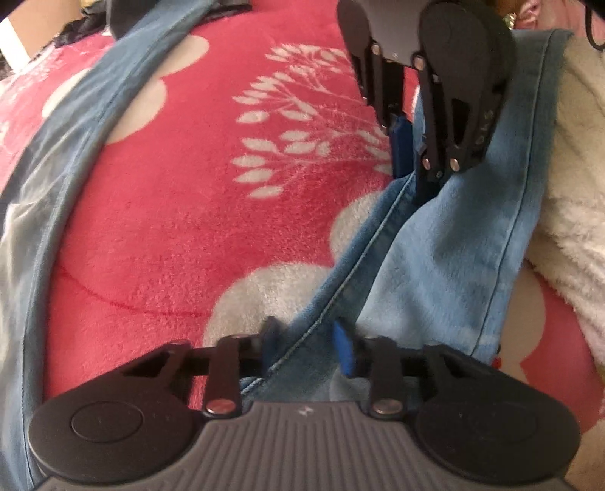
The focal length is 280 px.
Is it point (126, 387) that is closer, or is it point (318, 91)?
point (126, 387)

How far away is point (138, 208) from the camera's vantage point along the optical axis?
7.03 inches

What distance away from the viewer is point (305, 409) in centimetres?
6.2

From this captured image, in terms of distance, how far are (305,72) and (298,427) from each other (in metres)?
0.277

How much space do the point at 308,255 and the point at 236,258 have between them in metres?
0.044

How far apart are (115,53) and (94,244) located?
0.324 m

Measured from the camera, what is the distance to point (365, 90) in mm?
136

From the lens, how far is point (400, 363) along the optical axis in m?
0.083

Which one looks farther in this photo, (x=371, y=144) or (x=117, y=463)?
(x=371, y=144)

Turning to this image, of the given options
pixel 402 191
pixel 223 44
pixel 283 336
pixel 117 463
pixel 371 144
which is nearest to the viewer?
pixel 117 463

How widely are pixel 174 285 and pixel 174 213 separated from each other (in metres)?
0.051

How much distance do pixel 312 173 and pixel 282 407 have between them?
162 millimetres

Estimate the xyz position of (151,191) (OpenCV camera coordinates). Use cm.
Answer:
(-11.2, -5.0, 18.3)

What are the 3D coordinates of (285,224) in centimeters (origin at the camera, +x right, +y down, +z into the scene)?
(-1.1, -2.3, 17.9)

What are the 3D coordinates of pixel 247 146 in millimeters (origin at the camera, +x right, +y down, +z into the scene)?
(-41, -84, 197)

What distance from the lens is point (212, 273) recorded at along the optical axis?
0.167 metres

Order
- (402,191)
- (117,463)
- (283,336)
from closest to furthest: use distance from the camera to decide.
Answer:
(117,463) < (283,336) < (402,191)

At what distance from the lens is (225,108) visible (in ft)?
0.686

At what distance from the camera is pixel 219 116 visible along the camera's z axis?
0.206 metres

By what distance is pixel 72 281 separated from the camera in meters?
0.159

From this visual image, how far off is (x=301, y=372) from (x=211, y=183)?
138mm

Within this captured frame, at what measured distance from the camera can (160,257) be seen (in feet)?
0.553

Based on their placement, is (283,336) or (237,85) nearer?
(283,336)
